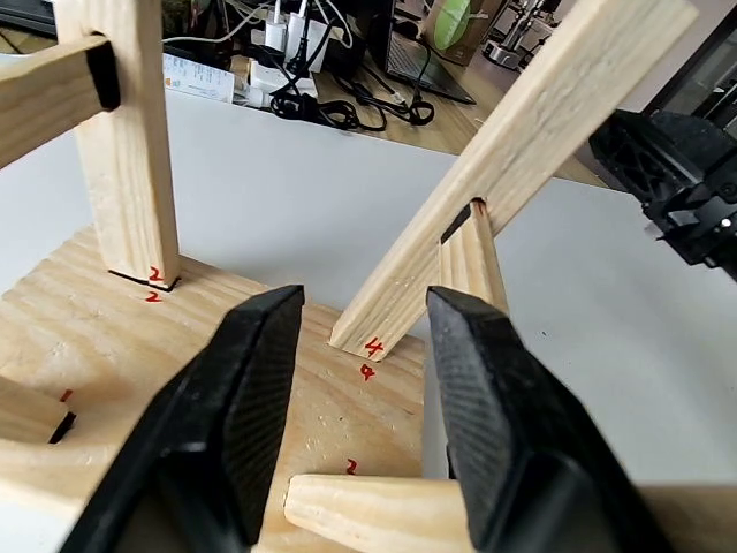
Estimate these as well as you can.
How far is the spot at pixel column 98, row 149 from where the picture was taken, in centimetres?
16.7 centimeters.
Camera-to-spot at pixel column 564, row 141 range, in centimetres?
13.7 centimeters.
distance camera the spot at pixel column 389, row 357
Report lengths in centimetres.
23.5 centimeters.
